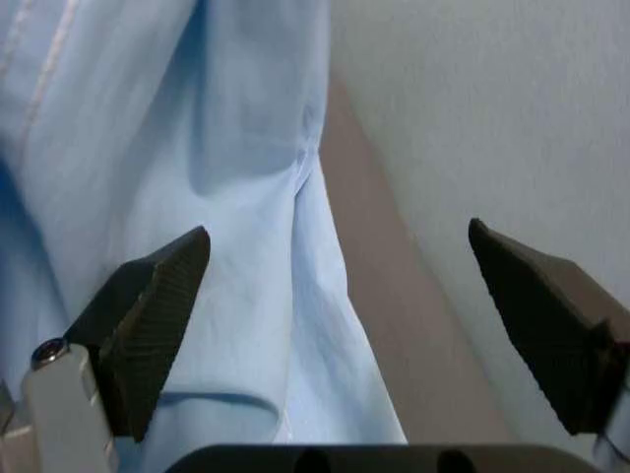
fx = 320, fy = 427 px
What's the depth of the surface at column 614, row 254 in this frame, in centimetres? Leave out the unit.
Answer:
35.0
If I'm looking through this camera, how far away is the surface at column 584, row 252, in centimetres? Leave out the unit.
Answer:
36.4
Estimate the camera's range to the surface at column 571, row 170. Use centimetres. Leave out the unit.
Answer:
36.4
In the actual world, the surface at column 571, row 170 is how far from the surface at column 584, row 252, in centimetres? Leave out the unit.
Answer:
7.2
